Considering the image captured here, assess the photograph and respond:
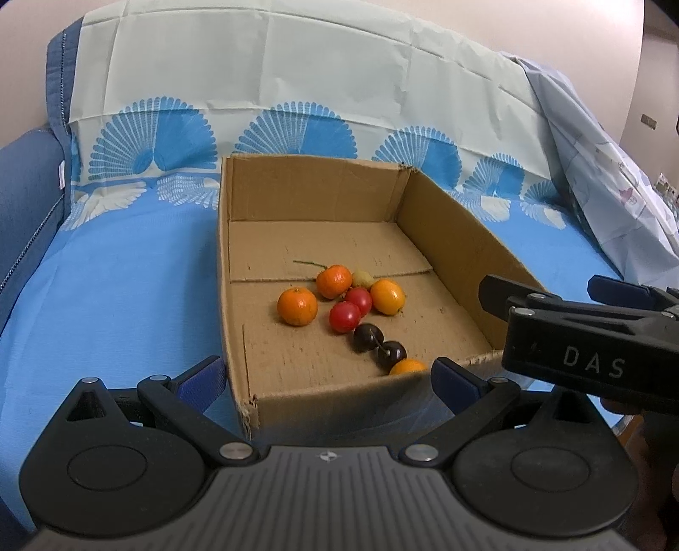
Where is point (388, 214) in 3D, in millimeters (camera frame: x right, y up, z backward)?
(95, 114, -501)

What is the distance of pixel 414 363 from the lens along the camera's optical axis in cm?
25.2

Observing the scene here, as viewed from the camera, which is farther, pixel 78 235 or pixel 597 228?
pixel 597 228

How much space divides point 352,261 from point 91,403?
0.363 m

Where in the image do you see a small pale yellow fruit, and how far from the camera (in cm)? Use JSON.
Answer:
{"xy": [363, 279], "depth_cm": 35.5}

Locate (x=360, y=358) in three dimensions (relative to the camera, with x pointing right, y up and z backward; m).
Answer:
(0.028, -0.071, -0.295)

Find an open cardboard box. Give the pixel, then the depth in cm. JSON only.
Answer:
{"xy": [446, 237], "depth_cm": 39.9}

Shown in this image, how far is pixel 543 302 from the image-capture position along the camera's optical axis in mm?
102

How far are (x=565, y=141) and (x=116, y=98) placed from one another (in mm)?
1223

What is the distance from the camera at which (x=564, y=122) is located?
69.5cm

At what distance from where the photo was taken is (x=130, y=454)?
5.1 cm

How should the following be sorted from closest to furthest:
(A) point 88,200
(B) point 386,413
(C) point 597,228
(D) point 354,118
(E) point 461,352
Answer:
(B) point 386,413 → (E) point 461,352 → (A) point 88,200 → (D) point 354,118 → (C) point 597,228

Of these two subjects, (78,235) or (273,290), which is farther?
(78,235)

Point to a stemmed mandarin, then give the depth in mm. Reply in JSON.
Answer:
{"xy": [334, 280], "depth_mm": 340}

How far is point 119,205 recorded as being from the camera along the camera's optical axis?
19.07 inches

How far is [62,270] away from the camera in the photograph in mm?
331

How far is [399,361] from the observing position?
0.278 m

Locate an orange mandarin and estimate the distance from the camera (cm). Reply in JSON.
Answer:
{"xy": [297, 306], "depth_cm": 30.2}

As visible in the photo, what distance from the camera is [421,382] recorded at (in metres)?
0.170

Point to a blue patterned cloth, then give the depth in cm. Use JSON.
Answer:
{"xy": [127, 275], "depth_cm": 35.5}

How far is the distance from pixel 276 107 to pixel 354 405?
0.580 meters

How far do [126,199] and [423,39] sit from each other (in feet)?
2.431

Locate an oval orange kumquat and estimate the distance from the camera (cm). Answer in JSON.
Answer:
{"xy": [388, 297], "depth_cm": 33.6}
